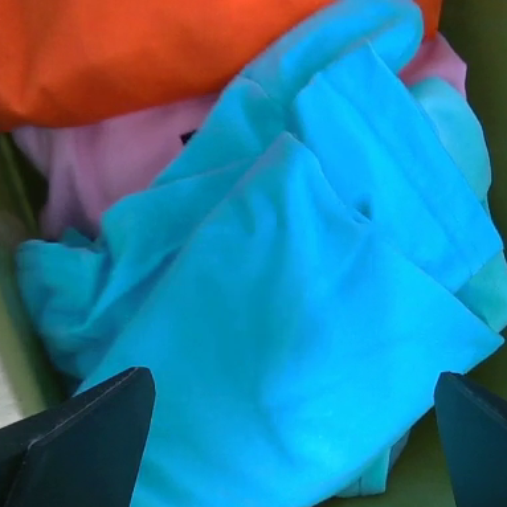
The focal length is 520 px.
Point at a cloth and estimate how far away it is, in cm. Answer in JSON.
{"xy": [285, 272], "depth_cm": 18.5}
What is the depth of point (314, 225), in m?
0.19
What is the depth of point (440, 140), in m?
0.21
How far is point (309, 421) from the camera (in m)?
0.21
